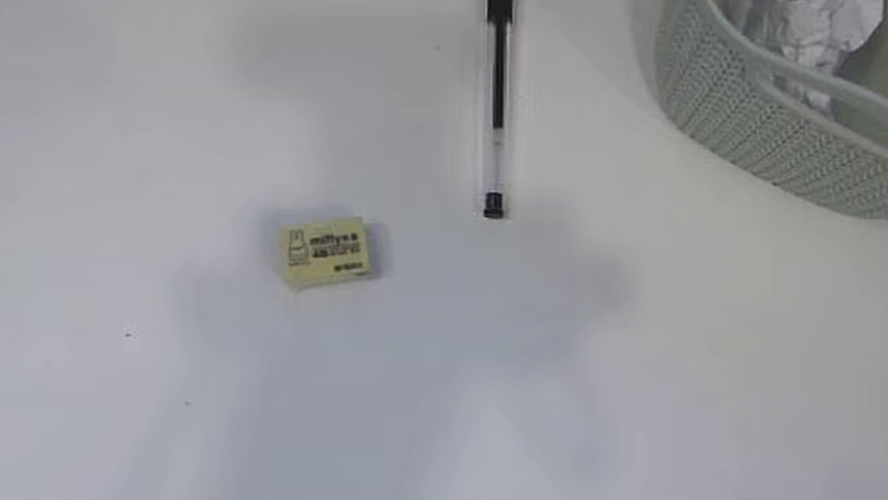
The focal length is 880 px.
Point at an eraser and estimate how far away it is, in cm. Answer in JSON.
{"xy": [324, 254], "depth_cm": 32.9}
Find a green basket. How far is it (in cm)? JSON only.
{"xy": [876, 164], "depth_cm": 29.8}
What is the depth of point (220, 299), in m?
0.334
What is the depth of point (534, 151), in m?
0.359
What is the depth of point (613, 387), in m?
0.346
